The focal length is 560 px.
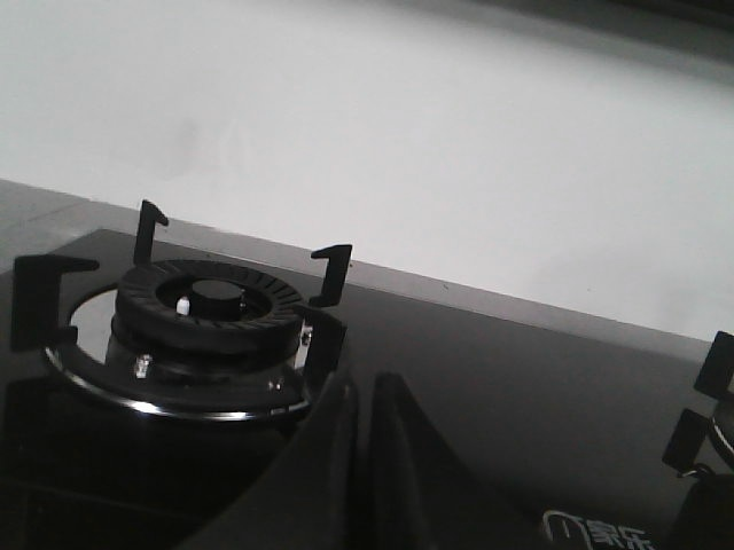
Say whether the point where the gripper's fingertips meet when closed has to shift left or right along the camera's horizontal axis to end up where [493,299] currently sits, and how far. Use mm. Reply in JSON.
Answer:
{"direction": "right", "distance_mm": 132}

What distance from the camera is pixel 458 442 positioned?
12.03 inches

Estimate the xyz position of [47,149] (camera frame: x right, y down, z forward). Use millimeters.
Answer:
(-326, -105, 582)

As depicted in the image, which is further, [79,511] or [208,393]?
[208,393]

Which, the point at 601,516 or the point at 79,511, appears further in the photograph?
the point at 601,516

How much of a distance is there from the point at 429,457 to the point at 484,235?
1.747ft

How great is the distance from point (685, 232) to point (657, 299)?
0.255ft

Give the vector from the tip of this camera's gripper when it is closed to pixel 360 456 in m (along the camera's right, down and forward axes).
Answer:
(-0.003, 0.064, 0.154)

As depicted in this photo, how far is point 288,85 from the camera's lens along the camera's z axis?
1.839 feet

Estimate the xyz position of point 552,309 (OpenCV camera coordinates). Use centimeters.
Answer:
(19.6, 6.1, 60.3)

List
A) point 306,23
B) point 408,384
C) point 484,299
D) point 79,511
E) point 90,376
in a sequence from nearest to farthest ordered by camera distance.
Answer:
point 79,511 → point 90,376 → point 408,384 → point 306,23 → point 484,299

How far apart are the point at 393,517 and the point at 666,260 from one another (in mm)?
610

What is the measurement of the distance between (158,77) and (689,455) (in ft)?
1.782

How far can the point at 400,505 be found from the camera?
0.078 m

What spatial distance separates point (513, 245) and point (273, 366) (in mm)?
364

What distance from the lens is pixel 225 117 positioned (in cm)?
57.0

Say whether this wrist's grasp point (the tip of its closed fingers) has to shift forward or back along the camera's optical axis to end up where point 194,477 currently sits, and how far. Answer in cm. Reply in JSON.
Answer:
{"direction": "forward", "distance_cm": 11.8}

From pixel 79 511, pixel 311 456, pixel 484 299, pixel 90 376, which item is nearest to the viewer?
pixel 311 456

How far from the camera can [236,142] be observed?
0.577m

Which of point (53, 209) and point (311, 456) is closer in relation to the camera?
point (311, 456)

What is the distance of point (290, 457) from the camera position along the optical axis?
0.082m

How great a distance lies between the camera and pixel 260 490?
0.243 ft

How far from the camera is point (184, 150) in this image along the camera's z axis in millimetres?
580

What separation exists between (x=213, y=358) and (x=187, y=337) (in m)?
0.018

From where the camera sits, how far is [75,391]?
0.270 meters

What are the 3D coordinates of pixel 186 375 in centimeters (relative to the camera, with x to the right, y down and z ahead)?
(-9.2, 6.2, 28.8)

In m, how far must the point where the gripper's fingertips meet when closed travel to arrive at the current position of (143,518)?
0.138
